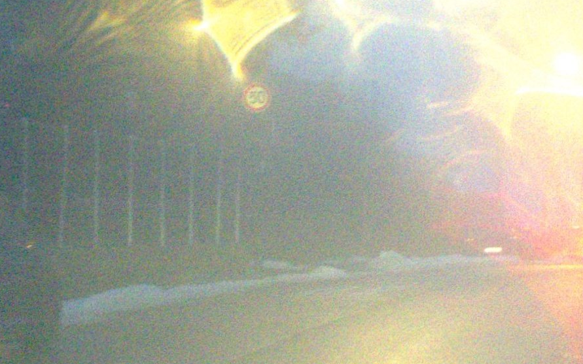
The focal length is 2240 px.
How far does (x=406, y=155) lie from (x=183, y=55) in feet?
75.5

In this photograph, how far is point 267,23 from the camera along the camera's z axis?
44815 millimetres

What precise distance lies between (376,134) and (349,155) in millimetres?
1148

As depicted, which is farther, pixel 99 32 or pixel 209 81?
pixel 209 81

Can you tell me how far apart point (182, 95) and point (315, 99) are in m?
2.69

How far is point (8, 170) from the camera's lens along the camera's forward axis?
3034 centimetres

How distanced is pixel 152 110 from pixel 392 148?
22414 millimetres

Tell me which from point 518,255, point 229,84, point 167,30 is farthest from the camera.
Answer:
point 518,255

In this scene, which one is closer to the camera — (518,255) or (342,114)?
(342,114)

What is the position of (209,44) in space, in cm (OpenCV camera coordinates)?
(-155, -258, 4245)

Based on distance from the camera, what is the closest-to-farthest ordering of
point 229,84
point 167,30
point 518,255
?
point 167,30
point 229,84
point 518,255

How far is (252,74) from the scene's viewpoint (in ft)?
148

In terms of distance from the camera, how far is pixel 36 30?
43.6m

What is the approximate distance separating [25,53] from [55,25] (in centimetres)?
84

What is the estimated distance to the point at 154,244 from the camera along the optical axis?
3767 centimetres

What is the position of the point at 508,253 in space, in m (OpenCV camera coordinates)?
(6.63, 2.16, 68.43)

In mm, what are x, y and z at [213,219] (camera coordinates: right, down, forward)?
(-1439, 682, 41378)

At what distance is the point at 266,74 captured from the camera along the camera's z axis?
44.9 meters

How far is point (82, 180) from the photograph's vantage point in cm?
3404

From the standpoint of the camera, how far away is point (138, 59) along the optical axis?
1709 inches

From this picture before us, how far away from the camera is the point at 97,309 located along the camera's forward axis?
91.4 ft

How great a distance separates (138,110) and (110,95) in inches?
24.0

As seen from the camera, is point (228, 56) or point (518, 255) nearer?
point (228, 56)
